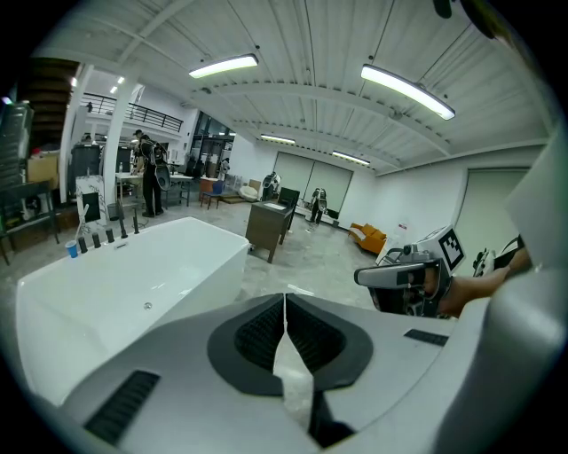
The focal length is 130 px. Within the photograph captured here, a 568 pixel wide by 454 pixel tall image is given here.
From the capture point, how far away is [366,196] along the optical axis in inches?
179.90

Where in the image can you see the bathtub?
(123, 285)

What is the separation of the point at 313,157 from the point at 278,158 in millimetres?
1376

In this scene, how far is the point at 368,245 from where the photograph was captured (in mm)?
3225

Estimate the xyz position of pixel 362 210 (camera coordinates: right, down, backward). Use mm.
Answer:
(3079, -711, -4722)

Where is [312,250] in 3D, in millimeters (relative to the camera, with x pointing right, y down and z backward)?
(612, 440, -2676)

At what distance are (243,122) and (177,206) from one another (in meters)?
3.276

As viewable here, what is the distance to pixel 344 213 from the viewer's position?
4957 mm

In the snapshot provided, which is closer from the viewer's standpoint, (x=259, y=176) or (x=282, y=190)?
(x=282, y=190)

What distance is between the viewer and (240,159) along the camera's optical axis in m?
5.123

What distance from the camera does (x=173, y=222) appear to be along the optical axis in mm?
1013

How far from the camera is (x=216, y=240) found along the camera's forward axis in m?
1.115

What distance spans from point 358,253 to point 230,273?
3377mm

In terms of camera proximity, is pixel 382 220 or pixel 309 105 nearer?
pixel 309 105

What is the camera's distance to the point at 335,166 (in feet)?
15.144

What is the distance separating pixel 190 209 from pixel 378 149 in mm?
5204

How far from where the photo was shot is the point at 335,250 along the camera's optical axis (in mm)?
3013

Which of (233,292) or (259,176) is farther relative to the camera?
(259,176)
